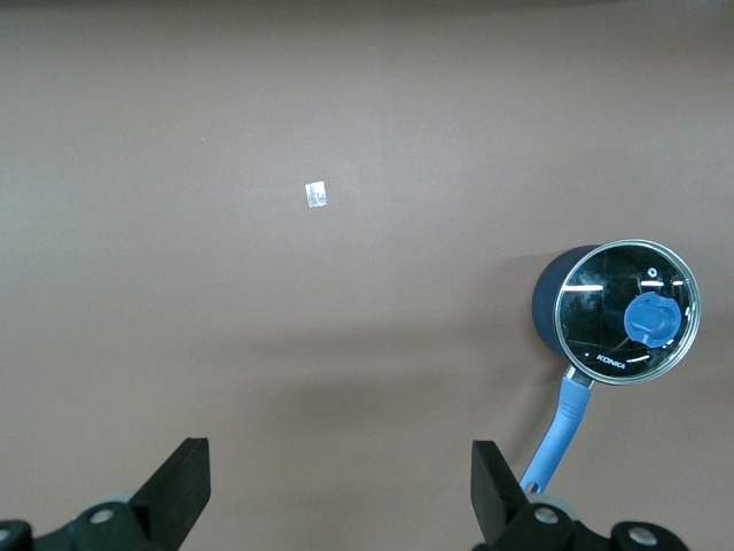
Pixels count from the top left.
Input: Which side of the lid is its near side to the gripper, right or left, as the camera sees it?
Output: left
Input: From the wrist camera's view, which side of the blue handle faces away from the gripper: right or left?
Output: right
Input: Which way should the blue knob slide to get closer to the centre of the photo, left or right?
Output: left
